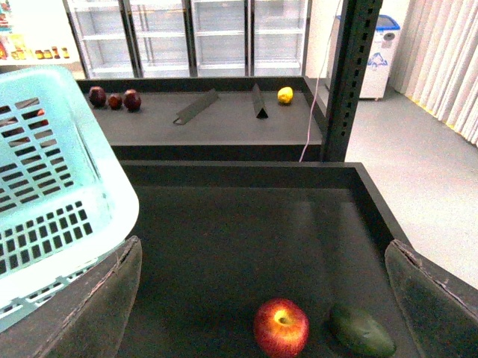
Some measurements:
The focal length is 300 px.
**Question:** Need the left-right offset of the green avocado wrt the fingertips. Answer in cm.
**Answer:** 17.2 centimeters to the right.

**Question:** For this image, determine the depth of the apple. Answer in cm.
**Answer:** 42.4 centimeters.

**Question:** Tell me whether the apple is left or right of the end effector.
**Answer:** Right.

